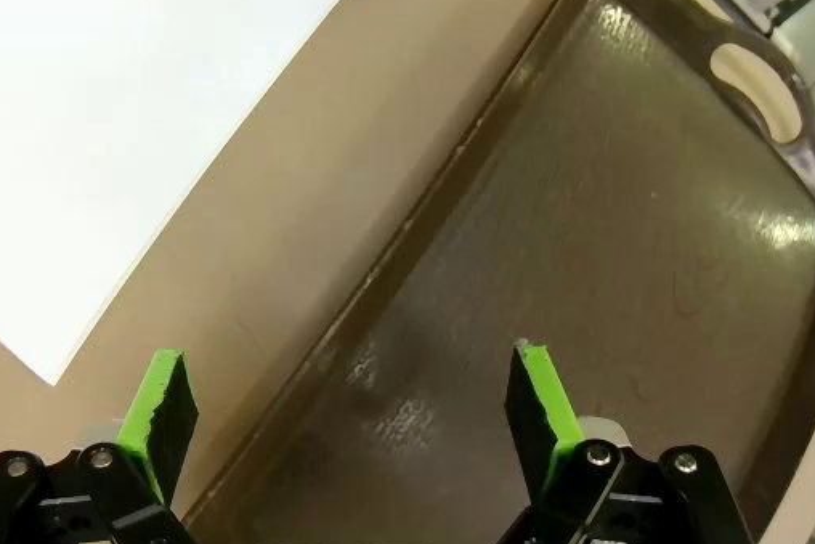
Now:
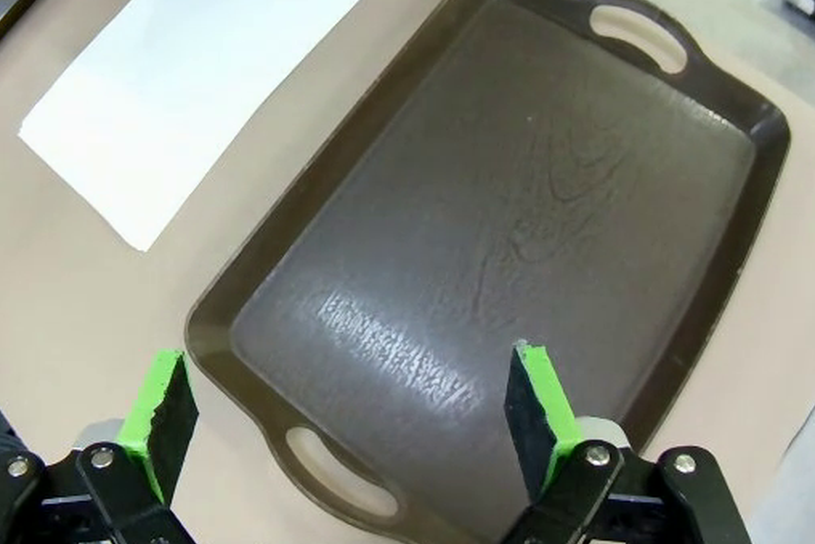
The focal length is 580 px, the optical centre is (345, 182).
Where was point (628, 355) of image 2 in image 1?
hidden
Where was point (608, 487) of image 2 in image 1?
on the gripper
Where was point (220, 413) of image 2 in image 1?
out of view
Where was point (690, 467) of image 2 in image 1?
on the gripper
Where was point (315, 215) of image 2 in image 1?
[363, 348]
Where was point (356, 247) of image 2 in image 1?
[431, 399]
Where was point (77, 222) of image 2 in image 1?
out of view
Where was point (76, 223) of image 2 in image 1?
out of view
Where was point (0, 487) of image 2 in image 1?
on the gripper
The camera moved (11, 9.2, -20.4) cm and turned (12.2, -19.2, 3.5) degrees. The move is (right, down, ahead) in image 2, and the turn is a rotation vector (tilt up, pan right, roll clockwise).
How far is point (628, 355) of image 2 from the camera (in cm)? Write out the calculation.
Match in image 1: hidden, so can't triangulate
Depth by eye ≈ 32.7 cm
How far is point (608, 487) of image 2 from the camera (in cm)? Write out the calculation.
Match in image 1: it moves with the camera, so can't triangulate
Depth by eye ≈ 8.1 cm
